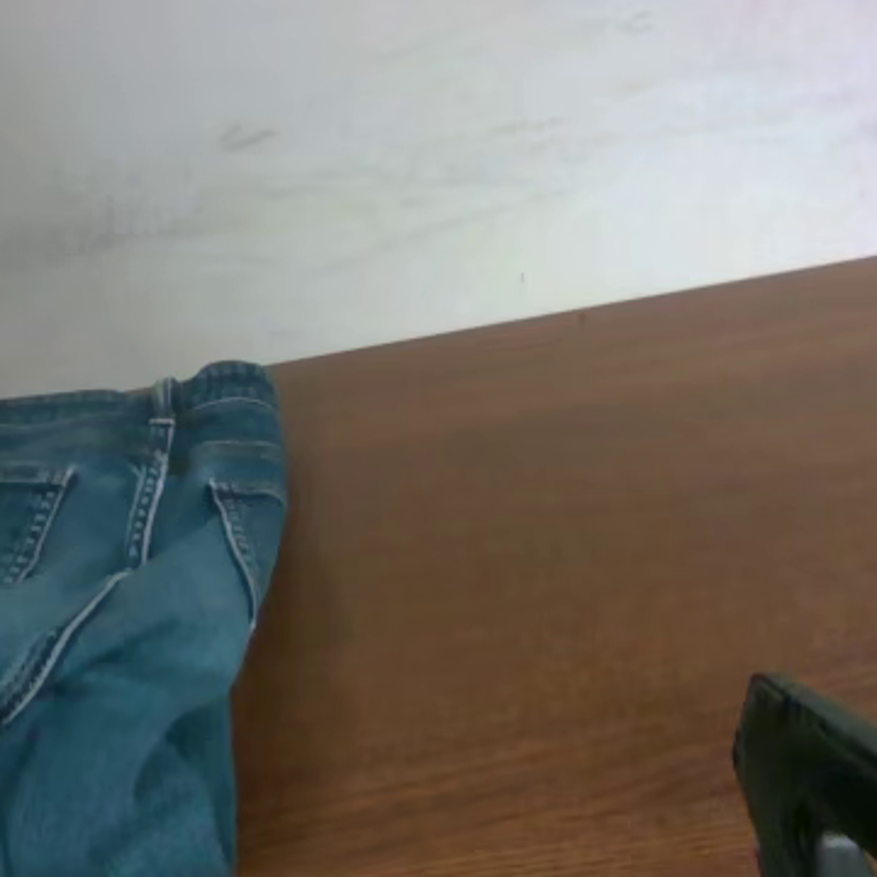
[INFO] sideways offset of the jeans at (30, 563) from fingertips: Left 5.7in
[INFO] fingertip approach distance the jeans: 8.7in
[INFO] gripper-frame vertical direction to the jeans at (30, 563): Down
